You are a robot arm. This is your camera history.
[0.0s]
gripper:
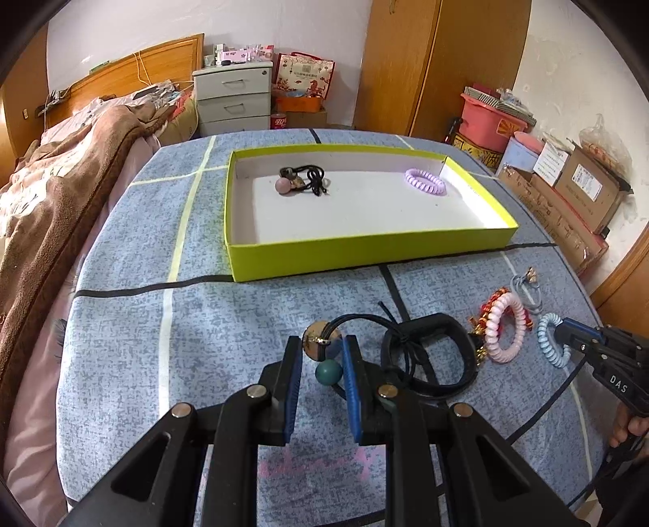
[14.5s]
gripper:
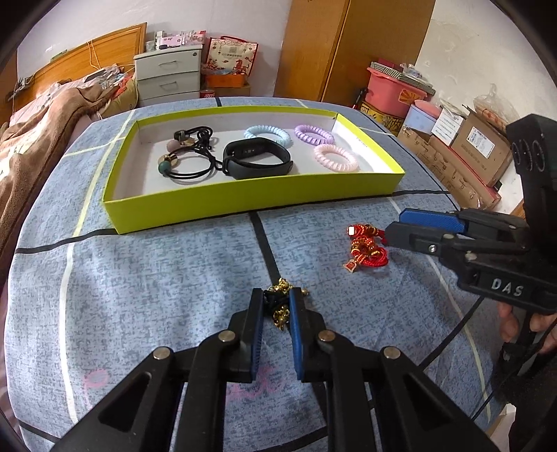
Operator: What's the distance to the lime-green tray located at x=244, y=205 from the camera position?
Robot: Somewhere near 155 mm.
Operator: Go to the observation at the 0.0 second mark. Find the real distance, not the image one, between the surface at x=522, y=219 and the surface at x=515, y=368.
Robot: They're about 258 mm apart.
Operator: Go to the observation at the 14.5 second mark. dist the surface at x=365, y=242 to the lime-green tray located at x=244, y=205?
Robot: Estimated: 94 mm.
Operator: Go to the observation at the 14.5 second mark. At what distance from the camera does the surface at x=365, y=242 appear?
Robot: It's about 151 mm away.
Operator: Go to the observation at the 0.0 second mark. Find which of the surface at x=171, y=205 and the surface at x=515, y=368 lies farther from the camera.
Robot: The surface at x=171, y=205 is further.
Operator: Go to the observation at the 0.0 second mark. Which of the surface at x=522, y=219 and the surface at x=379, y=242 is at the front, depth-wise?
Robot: The nearer one is the surface at x=379, y=242.
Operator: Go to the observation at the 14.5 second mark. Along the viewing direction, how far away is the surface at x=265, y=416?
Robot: The camera is 82 mm from the surface at x=265, y=416.
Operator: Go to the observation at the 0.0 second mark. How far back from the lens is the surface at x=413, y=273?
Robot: I'd estimate 183 mm.
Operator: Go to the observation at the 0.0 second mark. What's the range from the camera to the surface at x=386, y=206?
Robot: Its depth is about 232 mm.
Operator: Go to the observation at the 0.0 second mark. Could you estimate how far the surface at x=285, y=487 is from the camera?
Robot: About 89 mm.
